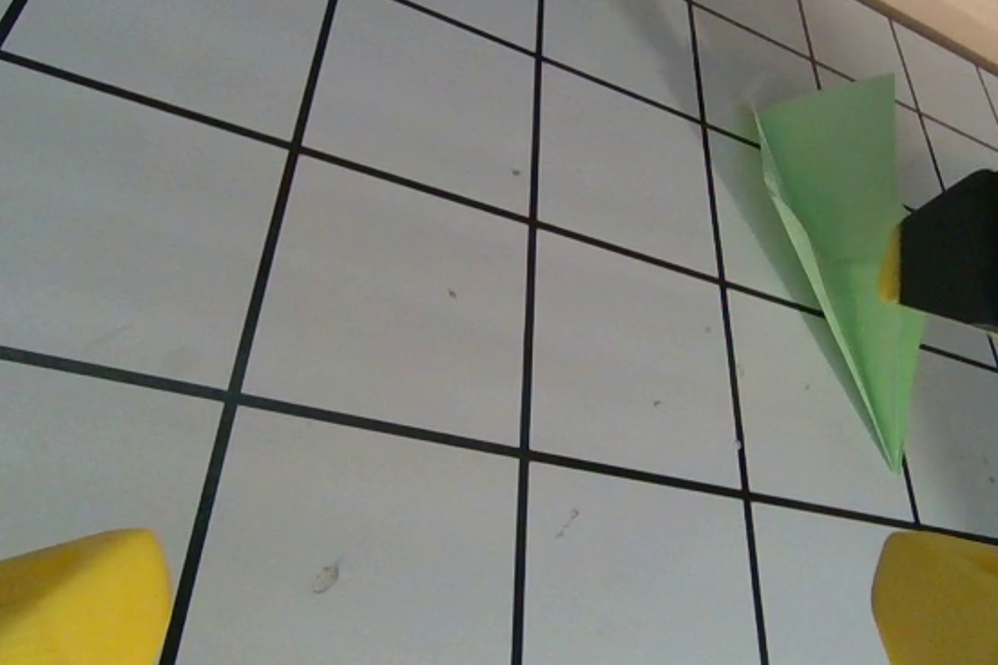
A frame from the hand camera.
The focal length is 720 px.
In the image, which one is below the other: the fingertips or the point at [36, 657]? the point at [36, 657]
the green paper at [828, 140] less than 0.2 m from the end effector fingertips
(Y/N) N
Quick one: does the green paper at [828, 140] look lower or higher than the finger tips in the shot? higher
